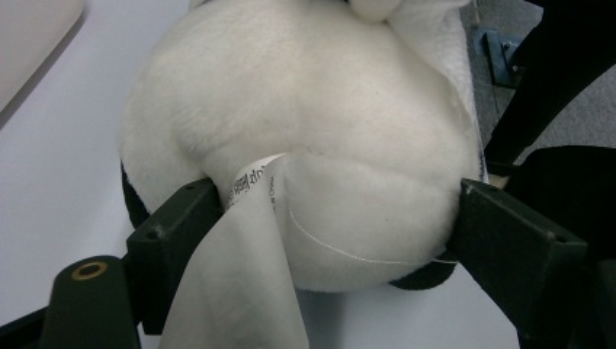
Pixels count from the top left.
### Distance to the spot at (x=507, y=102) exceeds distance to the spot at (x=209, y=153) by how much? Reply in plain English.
42.0 in behind.

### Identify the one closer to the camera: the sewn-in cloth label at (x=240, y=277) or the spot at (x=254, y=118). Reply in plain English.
That would be the sewn-in cloth label at (x=240, y=277).

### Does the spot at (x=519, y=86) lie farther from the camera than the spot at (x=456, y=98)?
Yep.

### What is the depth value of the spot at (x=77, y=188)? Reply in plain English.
Approximately 7.6 in.

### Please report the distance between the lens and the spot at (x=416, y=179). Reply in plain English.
I'd estimate 3.4 in.

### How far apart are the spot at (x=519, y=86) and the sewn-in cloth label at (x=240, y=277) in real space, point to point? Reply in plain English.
It's about 18.6 in.

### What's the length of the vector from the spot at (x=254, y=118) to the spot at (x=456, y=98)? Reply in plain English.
approx 2.4 in

